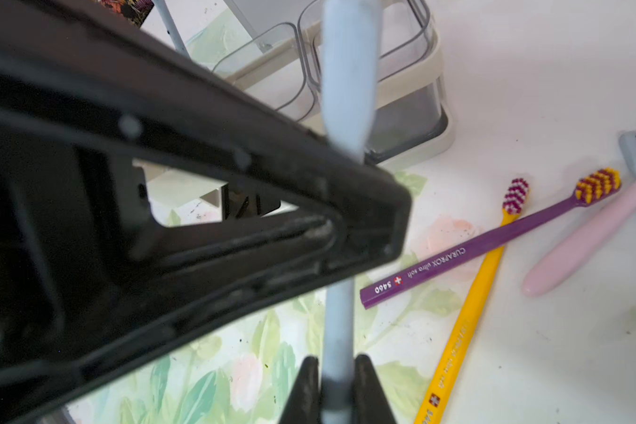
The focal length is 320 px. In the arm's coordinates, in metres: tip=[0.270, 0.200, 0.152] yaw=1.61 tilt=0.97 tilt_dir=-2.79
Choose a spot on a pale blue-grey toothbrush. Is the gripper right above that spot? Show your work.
Pale blue-grey toothbrush: pixel (335, 332)
Where the gripper would land: (424, 358)
Offset right in the picture ≈ 0.006 m, ignoring height (the point only appears left of the landing spot because of the viewpoint)
Offset up in the picture ≈ 0.009 m
Picture right, in the arm's axes = (cos(yaw), sin(yaw)) = (cos(1.61), sin(1.61)) = (-0.039, 0.999)
Picture up, in the arm's axes = (-sin(yaw), cos(yaw)) = (-0.999, -0.039)
Move = offset right * picture right + offset up * picture up = 0.006 * (-0.039, 0.999) + 0.009 * (-0.999, -0.039) = (-0.009, 0.006) m
New position = tip + move = (0.270, 0.200) + (-0.009, 0.006) = (0.261, 0.206) m
Length of the move = sqrt((-0.009)^2 + 0.006^2) = 0.011 m
Lined up (within 0.02 m)? 0.011 < 0.02, so yes
